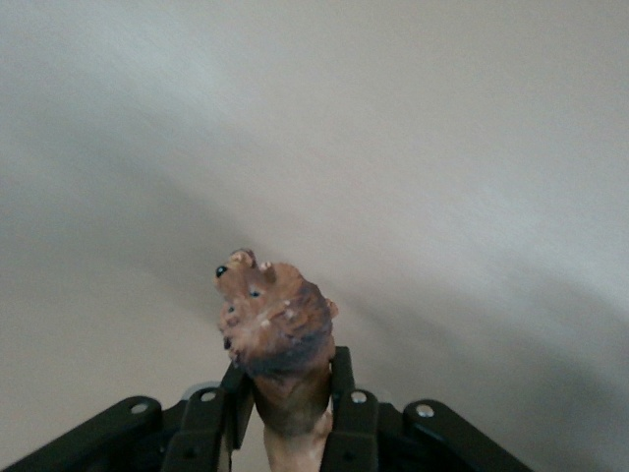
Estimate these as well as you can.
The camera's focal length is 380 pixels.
So how far away from us is the reddish-brown lion statue at x=274, y=320 in this picture?
It's 106 mm away.
Need the farther of point x=347, y=444 and point x=560, y=86 from the camera.
Probably point x=560, y=86.
Range to point x=22, y=429?
About 275 mm.
What depth would a depth sensor at the camera report for point x=128, y=202?
About 252 mm from the camera.
What distance separates point x=52, y=254 from the camera?
259 mm from the camera.
